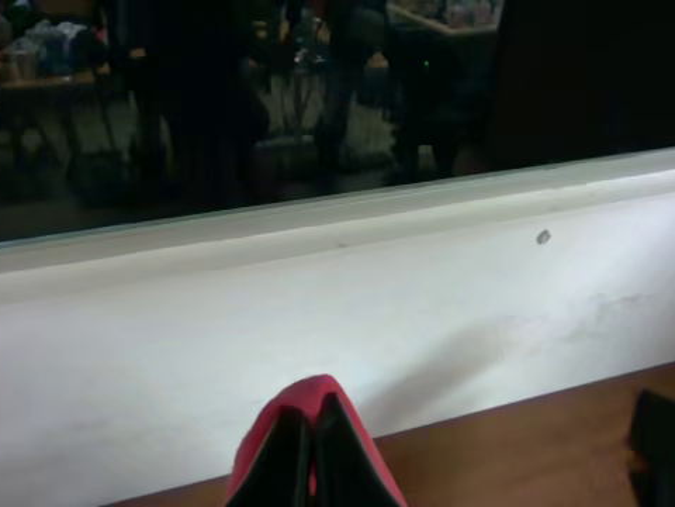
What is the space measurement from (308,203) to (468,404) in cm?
43.4

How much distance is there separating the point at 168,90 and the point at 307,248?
0.600 ft

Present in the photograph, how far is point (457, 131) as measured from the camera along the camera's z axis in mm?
465

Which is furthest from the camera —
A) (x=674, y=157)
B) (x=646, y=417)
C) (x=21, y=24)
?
(x=646, y=417)

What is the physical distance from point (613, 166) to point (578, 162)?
42mm

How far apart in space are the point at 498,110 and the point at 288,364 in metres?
0.35

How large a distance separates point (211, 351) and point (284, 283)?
11.2 cm

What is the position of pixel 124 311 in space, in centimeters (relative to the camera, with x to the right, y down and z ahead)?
(-19.9, 5.4, 41.5)

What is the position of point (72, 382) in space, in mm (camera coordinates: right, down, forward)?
(-267, 129, 445)

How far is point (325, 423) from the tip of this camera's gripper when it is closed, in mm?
19

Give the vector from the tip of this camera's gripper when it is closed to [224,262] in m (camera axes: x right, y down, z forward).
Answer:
(-0.100, -0.025, 0.324)

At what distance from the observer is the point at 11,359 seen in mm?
409

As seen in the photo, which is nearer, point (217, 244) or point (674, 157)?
point (217, 244)

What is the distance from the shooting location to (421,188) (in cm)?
47.8

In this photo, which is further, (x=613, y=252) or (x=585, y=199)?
(x=613, y=252)

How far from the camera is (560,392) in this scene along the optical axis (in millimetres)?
751

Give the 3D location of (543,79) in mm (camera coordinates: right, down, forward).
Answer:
(202, -171, 456)

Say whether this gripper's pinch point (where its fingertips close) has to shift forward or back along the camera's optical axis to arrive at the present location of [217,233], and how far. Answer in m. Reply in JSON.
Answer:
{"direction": "forward", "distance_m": 0.325}

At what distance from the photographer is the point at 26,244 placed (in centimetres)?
39.6

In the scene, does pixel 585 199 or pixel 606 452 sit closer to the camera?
pixel 585 199

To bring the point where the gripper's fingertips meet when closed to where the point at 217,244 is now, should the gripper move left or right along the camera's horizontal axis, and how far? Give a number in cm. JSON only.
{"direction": "left", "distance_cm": 10.5}

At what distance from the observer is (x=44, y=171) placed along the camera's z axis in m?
0.37

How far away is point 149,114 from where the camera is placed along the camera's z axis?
14.71 inches

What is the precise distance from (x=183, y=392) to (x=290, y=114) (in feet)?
1.05

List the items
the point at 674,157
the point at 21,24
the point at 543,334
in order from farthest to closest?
the point at 543,334 > the point at 674,157 > the point at 21,24

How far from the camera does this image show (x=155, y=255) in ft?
1.32

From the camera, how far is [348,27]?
0.38 metres
